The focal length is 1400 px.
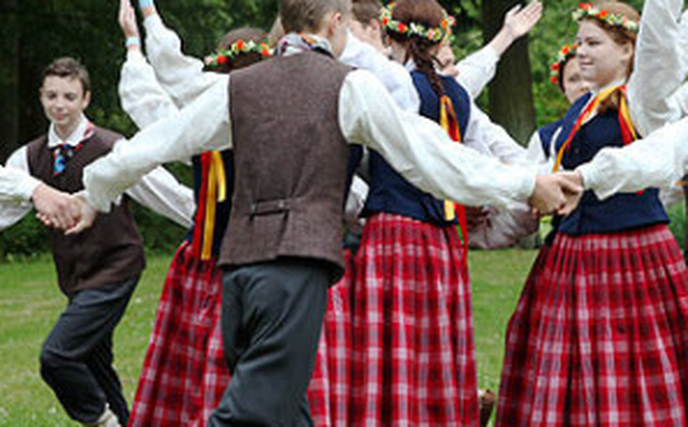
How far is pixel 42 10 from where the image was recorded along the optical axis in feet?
80.0

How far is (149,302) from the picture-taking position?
51.3ft

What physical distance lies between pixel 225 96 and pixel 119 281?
258cm

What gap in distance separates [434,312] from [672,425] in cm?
98

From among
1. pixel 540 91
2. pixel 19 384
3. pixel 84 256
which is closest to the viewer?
pixel 84 256

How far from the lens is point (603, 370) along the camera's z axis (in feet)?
16.8

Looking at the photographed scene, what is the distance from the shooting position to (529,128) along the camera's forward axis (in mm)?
19565

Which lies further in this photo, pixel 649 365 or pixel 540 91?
pixel 540 91

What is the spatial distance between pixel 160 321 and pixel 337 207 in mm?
1700

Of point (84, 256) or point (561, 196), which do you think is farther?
point (84, 256)

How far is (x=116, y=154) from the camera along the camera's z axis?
4.55m

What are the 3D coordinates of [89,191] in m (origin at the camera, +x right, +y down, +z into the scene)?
(-0.84, -0.07, 4.72)

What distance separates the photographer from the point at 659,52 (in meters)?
4.79

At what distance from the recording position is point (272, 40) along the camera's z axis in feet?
18.3

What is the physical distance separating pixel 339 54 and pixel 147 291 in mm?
12538

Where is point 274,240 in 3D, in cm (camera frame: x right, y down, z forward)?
(-21, 8, 422)

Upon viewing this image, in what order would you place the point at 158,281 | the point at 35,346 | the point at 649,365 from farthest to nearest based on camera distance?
the point at 158,281
the point at 35,346
the point at 649,365

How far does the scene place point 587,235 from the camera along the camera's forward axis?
17.3 feet

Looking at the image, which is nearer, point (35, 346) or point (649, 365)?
point (649, 365)

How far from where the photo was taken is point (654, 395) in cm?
510

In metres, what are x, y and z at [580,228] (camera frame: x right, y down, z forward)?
(0.90, 0.06, 5.28)

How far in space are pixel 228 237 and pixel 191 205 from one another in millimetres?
2072

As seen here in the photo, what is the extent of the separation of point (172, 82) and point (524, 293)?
5.52 ft
